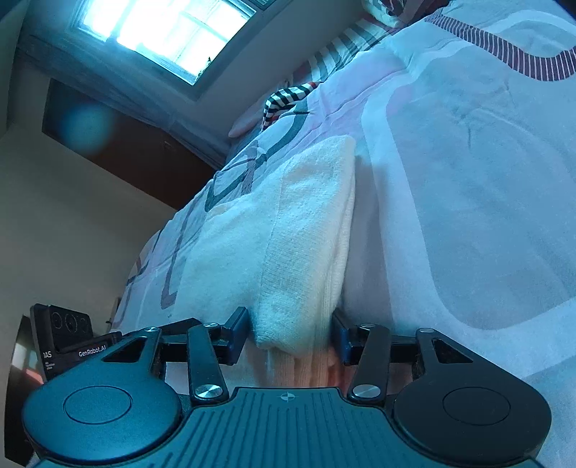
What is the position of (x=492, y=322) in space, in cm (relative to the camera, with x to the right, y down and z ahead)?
(8.6, 3.1, 8.6)

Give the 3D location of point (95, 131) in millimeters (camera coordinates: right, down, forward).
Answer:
(-1832, -1120, 1894)

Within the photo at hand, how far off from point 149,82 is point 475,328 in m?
2.37

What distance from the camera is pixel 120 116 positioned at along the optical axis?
1.78m

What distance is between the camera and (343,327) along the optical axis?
10.5 cm

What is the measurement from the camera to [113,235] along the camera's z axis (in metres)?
2.31

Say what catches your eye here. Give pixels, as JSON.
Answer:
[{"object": "window", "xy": [162, 28]}]

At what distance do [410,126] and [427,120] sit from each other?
15mm

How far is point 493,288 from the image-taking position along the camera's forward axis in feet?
0.30

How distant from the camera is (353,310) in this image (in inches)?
5.69

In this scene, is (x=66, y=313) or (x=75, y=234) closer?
(x=66, y=313)

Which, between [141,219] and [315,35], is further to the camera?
[141,219]

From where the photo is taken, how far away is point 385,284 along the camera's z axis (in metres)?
0.14

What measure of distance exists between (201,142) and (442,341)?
222.0 cm

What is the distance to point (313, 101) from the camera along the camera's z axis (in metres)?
0.32

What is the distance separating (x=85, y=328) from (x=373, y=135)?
356 mm

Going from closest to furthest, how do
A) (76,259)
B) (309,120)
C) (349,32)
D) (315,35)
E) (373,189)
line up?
(373,189), (309,120), (349,32), (315,35), (76,259)

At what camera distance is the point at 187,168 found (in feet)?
7.66
